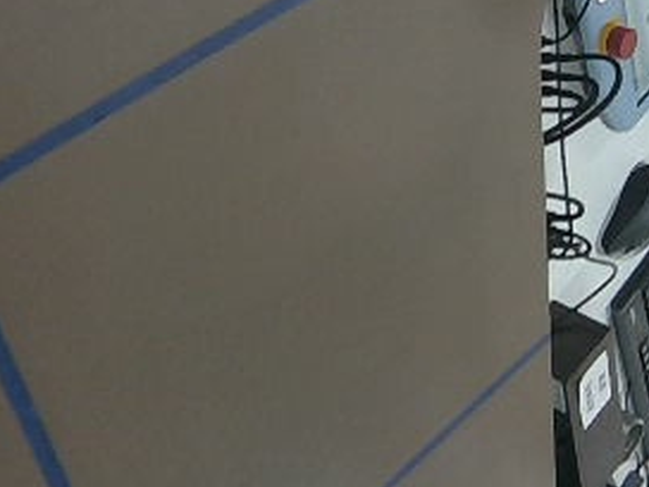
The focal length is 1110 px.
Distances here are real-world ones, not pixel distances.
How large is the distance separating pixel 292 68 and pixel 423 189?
0.159 meters

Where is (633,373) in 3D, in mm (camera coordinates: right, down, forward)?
(353, 148, 1268)

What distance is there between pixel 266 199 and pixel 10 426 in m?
0.167

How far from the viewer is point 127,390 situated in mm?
569

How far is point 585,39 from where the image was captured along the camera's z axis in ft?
2.946

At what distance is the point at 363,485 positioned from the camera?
77.3 centimetres

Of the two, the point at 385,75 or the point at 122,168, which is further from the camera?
the point at 385,75

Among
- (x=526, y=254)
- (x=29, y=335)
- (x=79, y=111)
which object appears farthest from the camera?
(x=526, y=254)

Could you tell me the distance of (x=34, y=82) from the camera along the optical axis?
457 mm

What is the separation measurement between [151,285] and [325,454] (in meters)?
0.224

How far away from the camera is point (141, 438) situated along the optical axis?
59.2cm

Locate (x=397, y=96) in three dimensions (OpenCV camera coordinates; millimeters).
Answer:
(42, -84, 631)

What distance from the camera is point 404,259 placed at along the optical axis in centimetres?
70.1

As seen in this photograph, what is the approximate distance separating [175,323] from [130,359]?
0.029 metres

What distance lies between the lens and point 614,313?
3.878 ft

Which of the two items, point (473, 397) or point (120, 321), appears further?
point (473, 397)

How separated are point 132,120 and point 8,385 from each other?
0.132 m

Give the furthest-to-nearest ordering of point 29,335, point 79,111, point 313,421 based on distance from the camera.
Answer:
point 313,421, point 29,335, point 79,111

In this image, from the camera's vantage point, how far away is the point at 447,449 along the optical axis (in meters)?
0.839

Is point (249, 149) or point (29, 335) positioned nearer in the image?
point (29, 335)

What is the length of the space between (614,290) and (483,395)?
15.08 inches

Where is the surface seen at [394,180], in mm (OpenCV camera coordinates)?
(42, -38, 660)

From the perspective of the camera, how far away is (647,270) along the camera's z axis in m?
1.198
